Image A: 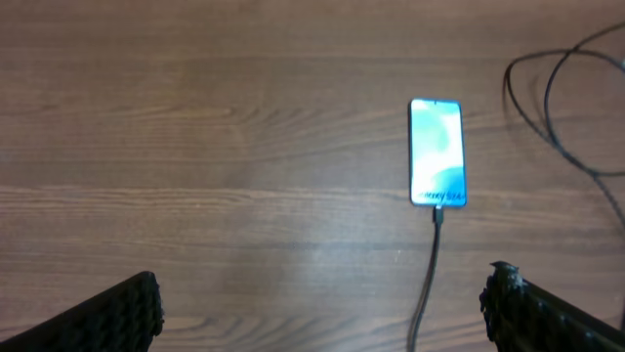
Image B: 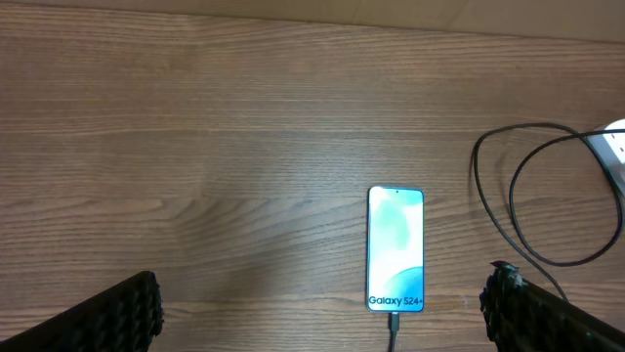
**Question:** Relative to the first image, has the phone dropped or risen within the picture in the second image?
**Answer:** dropped

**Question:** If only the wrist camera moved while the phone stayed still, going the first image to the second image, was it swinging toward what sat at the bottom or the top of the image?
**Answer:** the top

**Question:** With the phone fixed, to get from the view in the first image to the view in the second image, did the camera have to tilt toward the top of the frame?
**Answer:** yes

